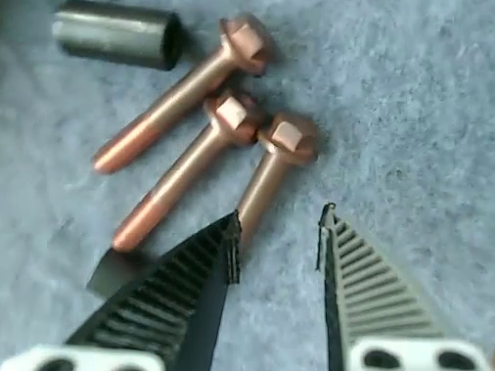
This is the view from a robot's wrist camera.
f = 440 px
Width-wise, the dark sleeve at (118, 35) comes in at 17 mm.
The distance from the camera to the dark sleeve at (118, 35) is 134 mm.
